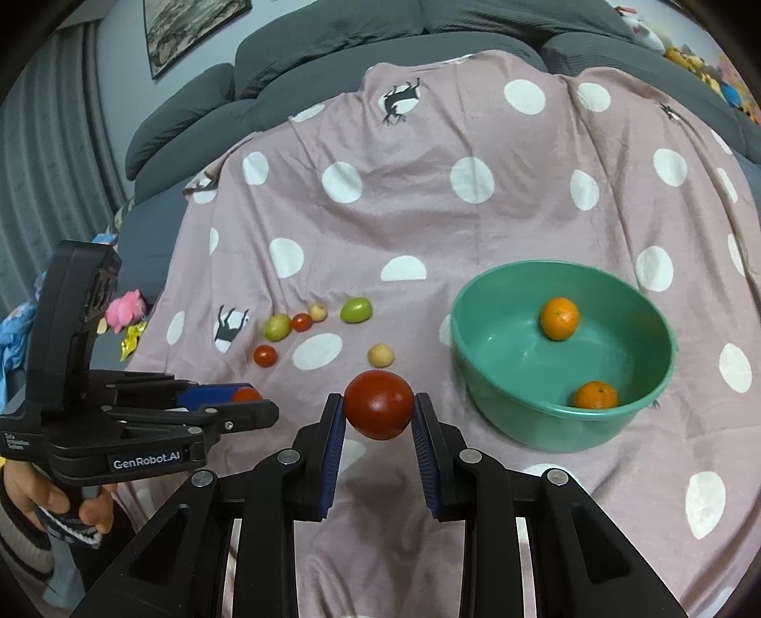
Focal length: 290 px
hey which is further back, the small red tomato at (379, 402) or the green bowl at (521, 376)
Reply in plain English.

Seen from the camera, of the small red tomato at (379, 402) and the green bowl at (521, 376) the further one is the green bowl.

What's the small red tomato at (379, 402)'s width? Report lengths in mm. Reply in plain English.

The true width of the small red tomato at (379, 402) is 28 millimetres.

